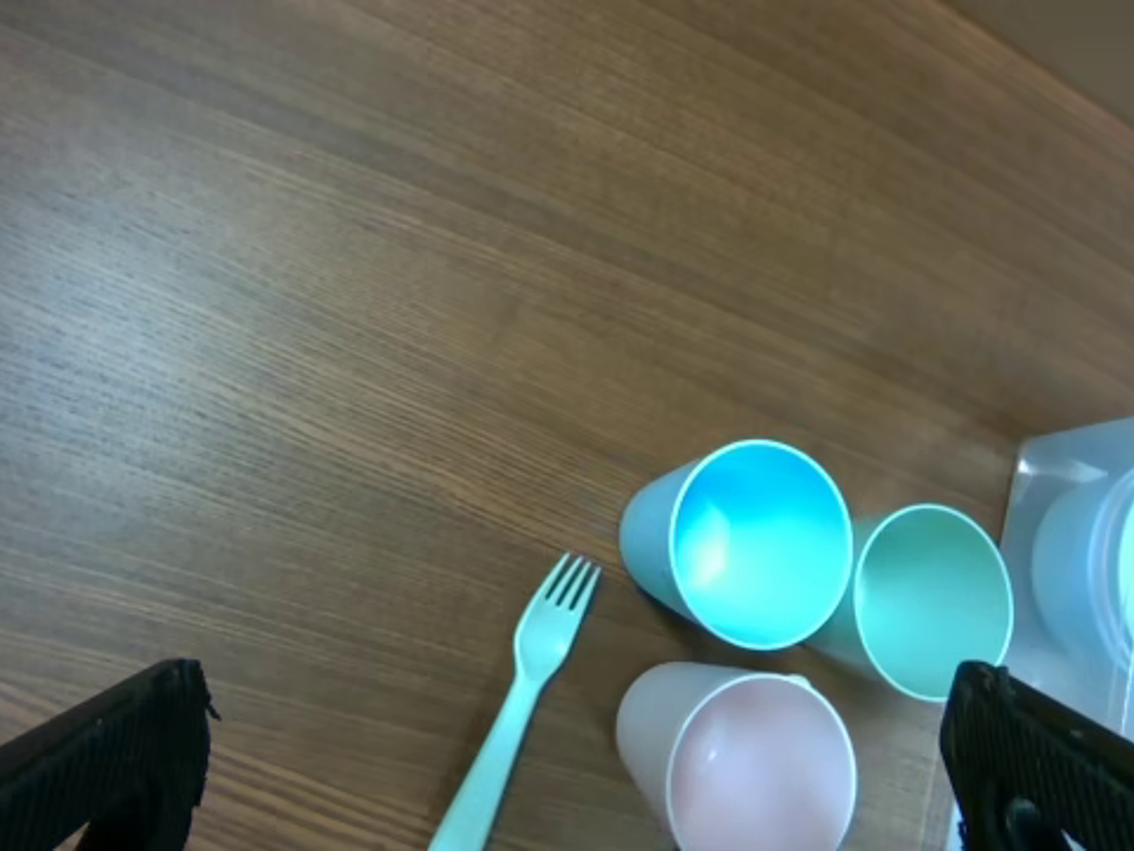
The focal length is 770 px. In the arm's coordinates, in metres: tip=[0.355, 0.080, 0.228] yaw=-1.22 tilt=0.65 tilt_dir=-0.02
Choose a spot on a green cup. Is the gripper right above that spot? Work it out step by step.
Green cup: pixel (922, 618)
Going straight down, the gripper lands at: (423, 582)
Offset right in the image ≈ 0.211 m
Offset up in the image ≈ -0.013 m
Image right, in the arm's axes = (cos(yaw), sin(yaw)) = (cos(-1.22), sin(-1.22)) = (0.344, -0.939)
Image up, in the arm's axes = (-sin(yaw), cos(yaw)) = (0.939, 0.344)
Move = offset right × image right + offset up × image up = 0.211 × (0.344, -0.939) + (-0.013) × (0.939, 0.344) = (0.060, -0.203) m
New position = tip + move = (0.355, 0.080) + (0.060, -0.203) = (0.415, -0.123) m
Length of the move = √(0.060² + (-0.203)²) = 0.212 m
Lined up (within 0.02 m)? 0.212 ≥ 0.02, so no
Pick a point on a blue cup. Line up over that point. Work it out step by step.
Blue cup: pixel (738, 523)
Going straight down, the gripper lands at: (423, 582)
Offset right in the image ≈ 0.139 m
Offset up in the image ≈ 0.028 m
Image right, in the arm's axes = (cos(yaw), sin(yaw)) = (cos(-1.22), sin(-1.22)) = (0.344, -0.939)
Image up, in the arm's axes = (-sin(yaw), cos(yaw)) = (0.939, 0.344)
Move = offset right × image right + offset up × image up = 0.139 × (0.344, -0.939) + 0.028 × (0.939, 0.344) = (0.074, -0.121) m
New position = tip + move = (0.355, 0.080) + (0.074, -0.121) = (0.429, -0.041) m
Length of the move = √(0.074² + (-0.121)²) = 0.142 m
Lined up before moving (within 0.02 m)? 0.142 ≥ 0.02, so no
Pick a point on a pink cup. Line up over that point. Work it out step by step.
Pink cup: pixel (733, 741)
Going straight down, the gripper lands at: (423, 582)
Offset right in the image ≈ 0.114 m
Offset up in the image ≈ -0.056 m
Image right, in the arm's axes = (cos(yaw), sin(yaw)) = (cos(-1.22), sin(-1.22)) = (0.344, -0.939)
Image up, in the arm's axes = (-sin(yaw), cos(yaw)) = (0.939, 0.344)
Move = offset right × image right + offset up × image up = 0.114 × (0.344, -0.939) + (-0.056) × (0.939, 0.344) = (-0.013, -0.126) m
New position = tip + move = (0.355, 0.080) + (-0.013, -0.126) = (0.342, -0.046) m
Length of the move = √((-0.013)² + (-0.126)²) = 0.127 m
Lined up before moving (within 0.02 m)? 0.127 ≥ 0.02, so no
